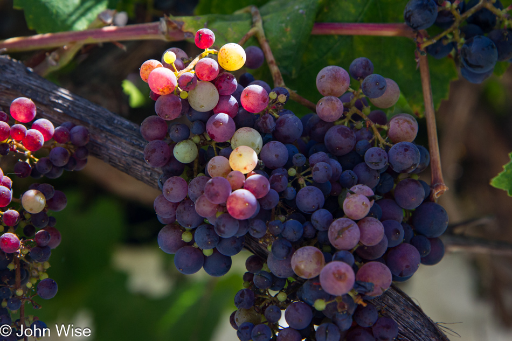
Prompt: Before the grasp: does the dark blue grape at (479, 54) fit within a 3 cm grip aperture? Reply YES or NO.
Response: YES

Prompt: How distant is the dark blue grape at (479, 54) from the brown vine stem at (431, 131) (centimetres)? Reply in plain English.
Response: ~4 cm

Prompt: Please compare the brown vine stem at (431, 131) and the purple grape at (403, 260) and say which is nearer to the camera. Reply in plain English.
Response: Should be the purple grape.

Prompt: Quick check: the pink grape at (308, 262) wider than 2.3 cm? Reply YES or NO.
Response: NO

